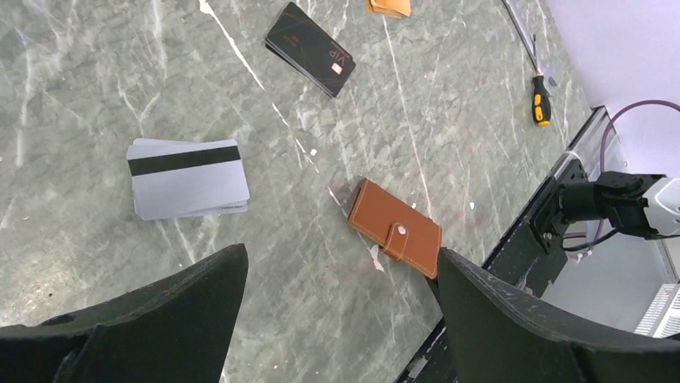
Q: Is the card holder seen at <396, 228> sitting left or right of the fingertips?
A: right
